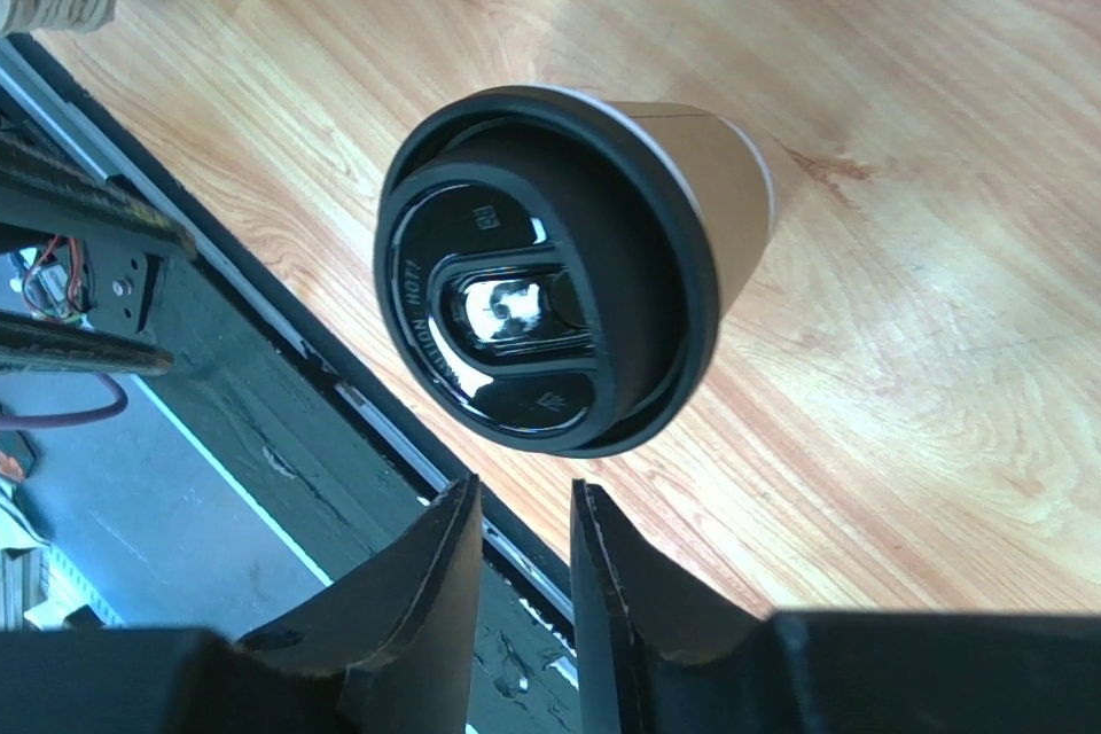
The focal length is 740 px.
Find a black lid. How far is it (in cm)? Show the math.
Location: (537, 294)
Opposite edges: (409, 140), (678, 408)
Size in pixels = √((678 − 409)² + (408 − 140)²) = 380 px
Physical size ≈ 8.4 cm
Distance = focal length × physical size ÷ size in pixels = 740 × 8.4 ÷ 380 = 16.4 cm
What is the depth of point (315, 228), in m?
0.341
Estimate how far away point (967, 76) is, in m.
0.187
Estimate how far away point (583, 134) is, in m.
0.143
